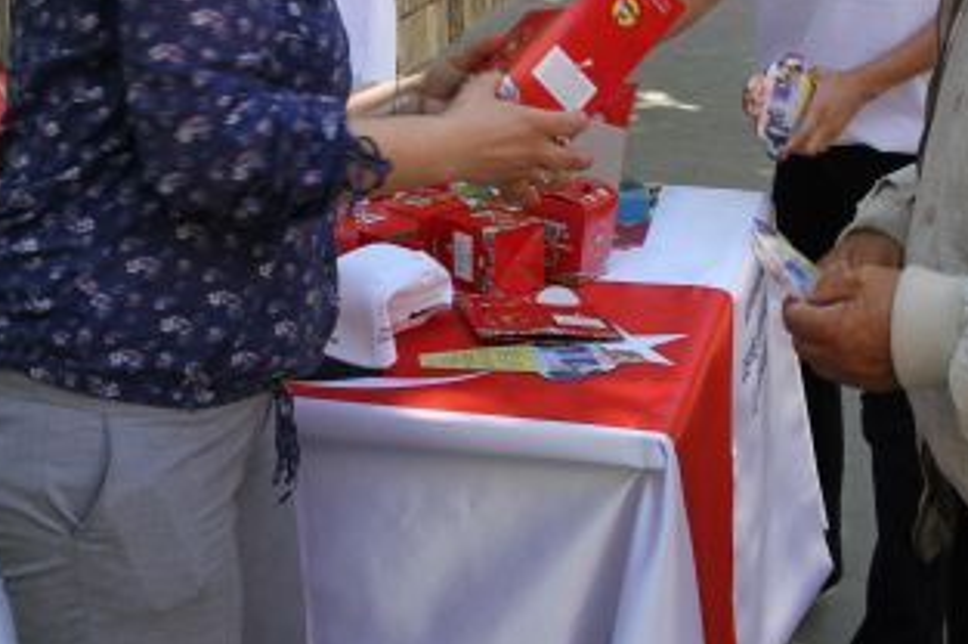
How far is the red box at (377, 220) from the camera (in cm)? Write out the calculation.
Endpoints: (334, 229), (423, 220)
True size ~ 12.4 cm
Apparent size = sqrt((423 - 334)**2 + (229 - 220)**2) = 89 px
Focal length ~ 1900 px
Depth = focal length * true size / apparent size = 1900 * 12.4 / 89 = 264.7 cm
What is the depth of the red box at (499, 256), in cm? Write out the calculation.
Endpoints: (438, 248), (547, 248)
True size ~ 14.8 cm
Apparent size = 547 - 438 = 109 px
Depth = focal length * true size / apparent size = 1900 * 14.8 / 109 = 258.0 cm
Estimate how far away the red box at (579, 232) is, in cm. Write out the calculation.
Endpoints: (574, 180), (574, 284)
True size ~ 14.8 cm
Apparent size = 284 - 180 = 104 px
Depth = focal length * true size / apparent size = 1900 * 14.8 / 104 = 270.4 cm
